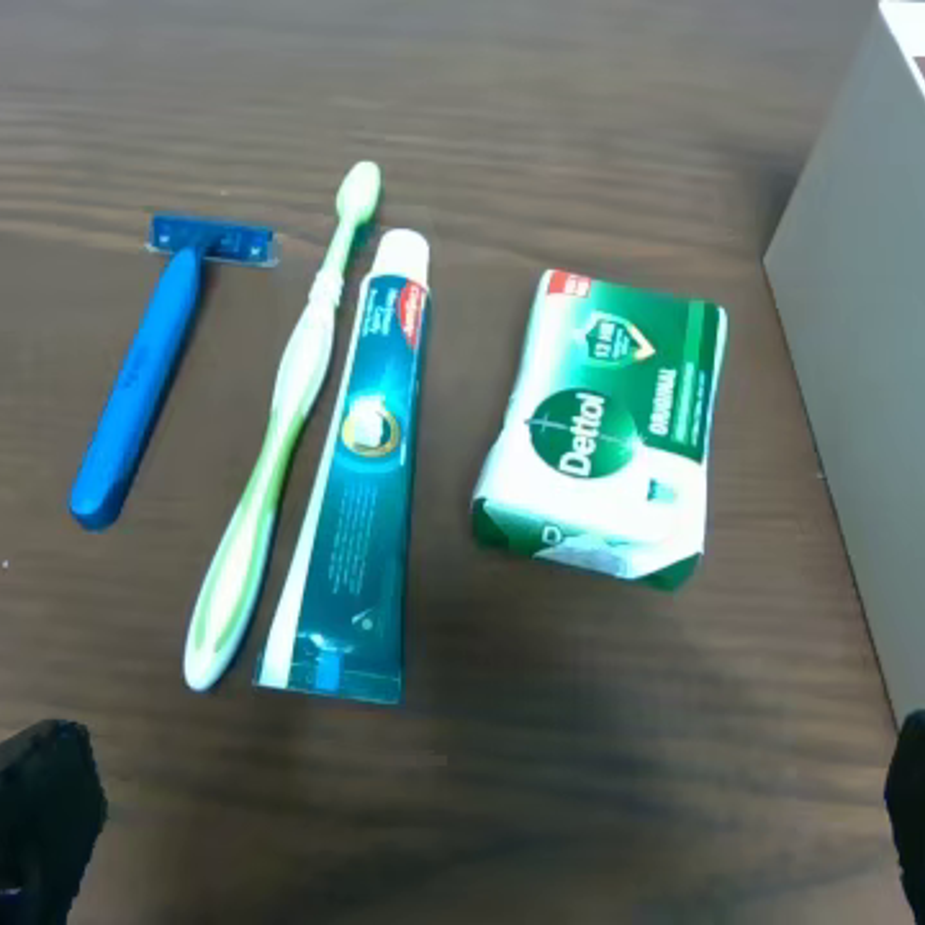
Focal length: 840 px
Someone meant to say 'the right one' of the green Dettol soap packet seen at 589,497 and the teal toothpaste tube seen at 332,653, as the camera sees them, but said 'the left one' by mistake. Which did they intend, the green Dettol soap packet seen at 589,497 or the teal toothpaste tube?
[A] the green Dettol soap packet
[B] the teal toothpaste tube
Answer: [A] the green Dettol soap packet
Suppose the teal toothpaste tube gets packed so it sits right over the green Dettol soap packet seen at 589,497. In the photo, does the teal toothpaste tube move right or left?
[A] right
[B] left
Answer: [A] right
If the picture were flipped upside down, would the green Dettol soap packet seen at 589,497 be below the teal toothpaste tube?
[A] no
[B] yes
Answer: [B] yes
